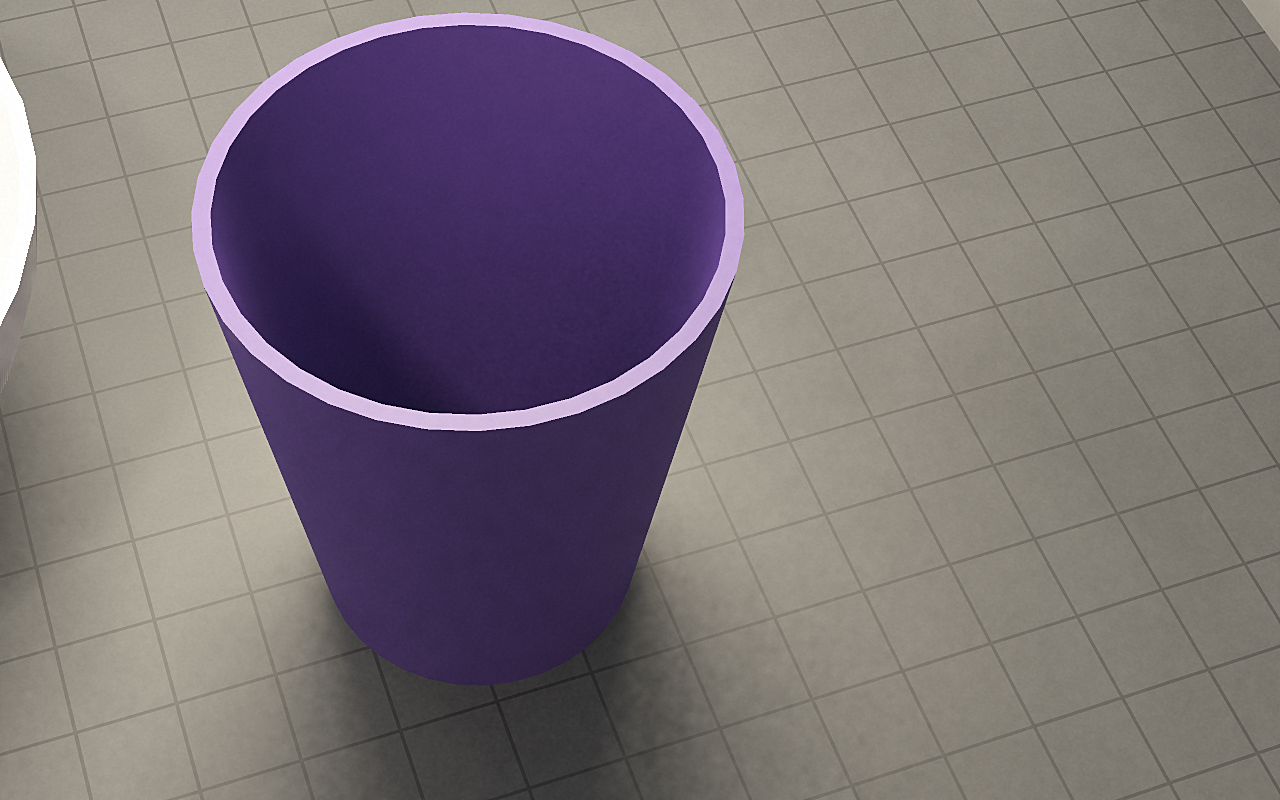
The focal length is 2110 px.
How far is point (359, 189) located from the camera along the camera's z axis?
381 millimetres

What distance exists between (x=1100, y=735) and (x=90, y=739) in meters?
0.191

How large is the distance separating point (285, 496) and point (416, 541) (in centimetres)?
8.6

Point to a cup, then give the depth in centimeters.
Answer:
(473, 293), 41.0 centimeters

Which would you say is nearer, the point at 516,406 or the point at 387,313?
the point at 387,313

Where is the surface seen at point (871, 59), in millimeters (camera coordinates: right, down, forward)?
(56, -82, 510)

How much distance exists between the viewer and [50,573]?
0.416m

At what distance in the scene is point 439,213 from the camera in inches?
15.51

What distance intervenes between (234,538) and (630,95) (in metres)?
0.127

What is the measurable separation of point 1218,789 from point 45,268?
267mm

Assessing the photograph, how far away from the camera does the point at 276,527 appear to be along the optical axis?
1.393ft

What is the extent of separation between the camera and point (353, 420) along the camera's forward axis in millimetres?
318

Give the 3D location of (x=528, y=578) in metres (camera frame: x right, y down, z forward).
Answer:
(-0.019, 0.031, 0.365)

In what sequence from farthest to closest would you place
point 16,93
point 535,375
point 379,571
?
point 535,375, point 16,93, point 379,571

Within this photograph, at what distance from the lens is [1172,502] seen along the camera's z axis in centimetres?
43.8

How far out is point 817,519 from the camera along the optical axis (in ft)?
1.416

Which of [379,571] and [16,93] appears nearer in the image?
[379,571]

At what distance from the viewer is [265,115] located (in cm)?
35.3
